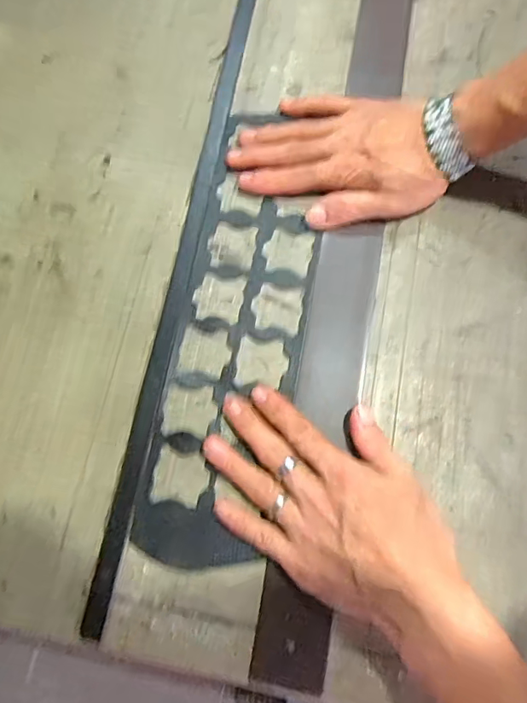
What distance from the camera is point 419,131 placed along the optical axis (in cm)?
37.5

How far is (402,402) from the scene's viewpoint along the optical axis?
1.183 ft

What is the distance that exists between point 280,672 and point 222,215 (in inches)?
13.10

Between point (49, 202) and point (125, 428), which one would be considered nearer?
point (125, 428)

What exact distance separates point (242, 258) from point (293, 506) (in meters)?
0.19

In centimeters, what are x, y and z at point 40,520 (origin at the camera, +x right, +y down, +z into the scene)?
(-15.6, 11.9, 34.9)

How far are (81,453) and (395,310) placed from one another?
25.6cm

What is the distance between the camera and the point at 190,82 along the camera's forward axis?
0.45m

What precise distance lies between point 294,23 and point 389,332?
311mm

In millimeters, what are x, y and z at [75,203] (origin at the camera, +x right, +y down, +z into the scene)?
(-159, -125, 422)

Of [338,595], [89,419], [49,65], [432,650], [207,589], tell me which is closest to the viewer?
[432,650]

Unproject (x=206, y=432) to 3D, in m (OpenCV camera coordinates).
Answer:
(-0.041, 0.058, 0.361)

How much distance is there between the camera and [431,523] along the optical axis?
297mm

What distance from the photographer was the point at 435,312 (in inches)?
14.93

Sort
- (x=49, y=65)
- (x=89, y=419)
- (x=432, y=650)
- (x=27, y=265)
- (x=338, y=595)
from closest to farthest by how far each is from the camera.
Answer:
1. (x=432, y=650)
2. (x=338, y=595)
3. (x=89, y=419)
4. (x=27, y=265)
5. (x=49, y=65)

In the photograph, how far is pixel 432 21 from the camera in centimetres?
45.2

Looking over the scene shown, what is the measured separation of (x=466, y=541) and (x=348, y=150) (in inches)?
11.54

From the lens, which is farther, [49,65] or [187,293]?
[49,65]

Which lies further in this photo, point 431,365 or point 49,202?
point 49,202

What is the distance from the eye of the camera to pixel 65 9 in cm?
48.1

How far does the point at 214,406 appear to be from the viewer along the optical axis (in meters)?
0.37

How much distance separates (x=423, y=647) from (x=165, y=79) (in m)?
0.48

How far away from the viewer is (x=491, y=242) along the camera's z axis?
388 mm
